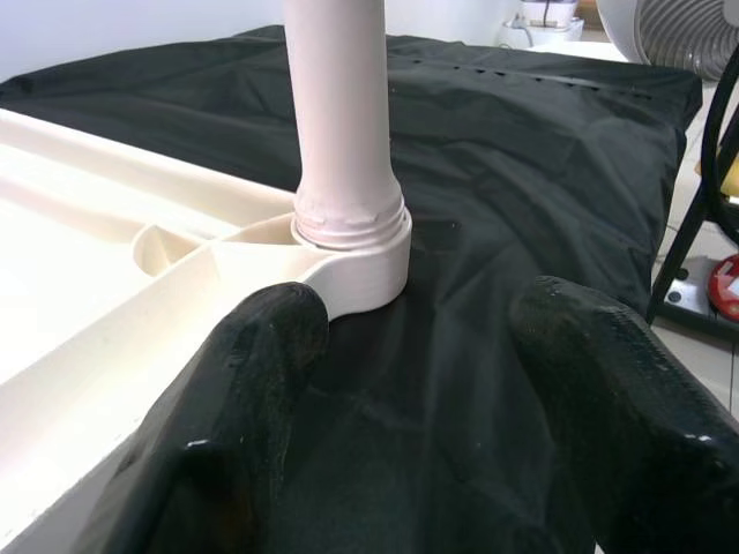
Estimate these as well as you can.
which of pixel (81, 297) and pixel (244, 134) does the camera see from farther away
pixel (244, 134)
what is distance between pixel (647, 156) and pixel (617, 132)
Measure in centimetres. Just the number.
3.9
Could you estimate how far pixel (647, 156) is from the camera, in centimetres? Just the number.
32.0
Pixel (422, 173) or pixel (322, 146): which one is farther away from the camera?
pixel (422, 173)
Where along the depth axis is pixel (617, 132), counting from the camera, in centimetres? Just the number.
34.8
